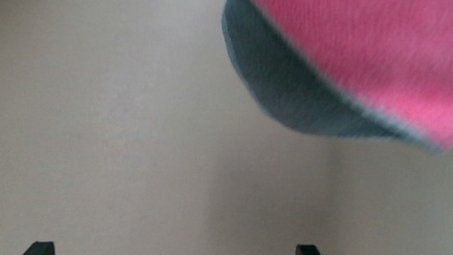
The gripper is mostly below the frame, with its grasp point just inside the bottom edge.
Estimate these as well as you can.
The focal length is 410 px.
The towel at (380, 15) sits 0.118 m from the gripper's fingertips.
